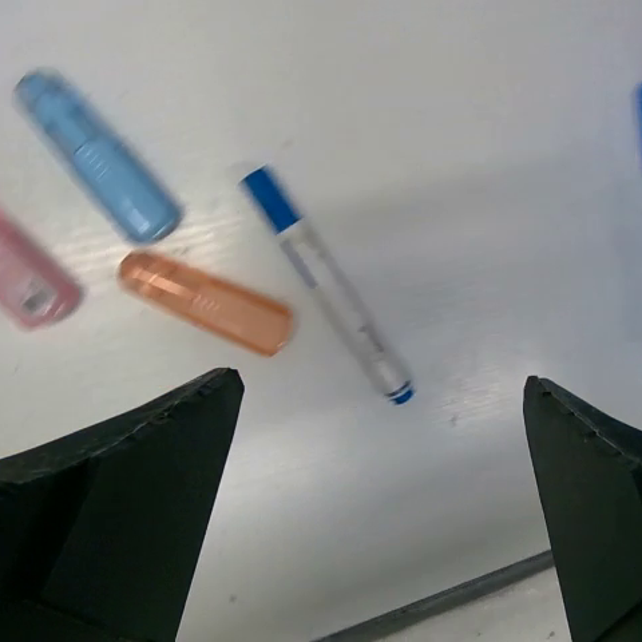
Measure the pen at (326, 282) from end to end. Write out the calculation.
Actual span ≈ 14.2 cm
Edges: (254, 173), (406, 401)
Span in pixels = √((406 − 254)² + (401 − 173)²) = 274 px
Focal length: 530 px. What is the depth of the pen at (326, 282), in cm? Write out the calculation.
Depth = focal length × actual span / span in pixels = 530 × 14.2 / 274 = 27.5 cm
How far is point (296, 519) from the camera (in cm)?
29.7
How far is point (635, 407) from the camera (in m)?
0.34
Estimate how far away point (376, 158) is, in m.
0.28
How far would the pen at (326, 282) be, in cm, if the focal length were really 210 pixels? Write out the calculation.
Depth = focal length × actual span / span in pixels = 210 × 14.2 / 274 = 10.9 cm
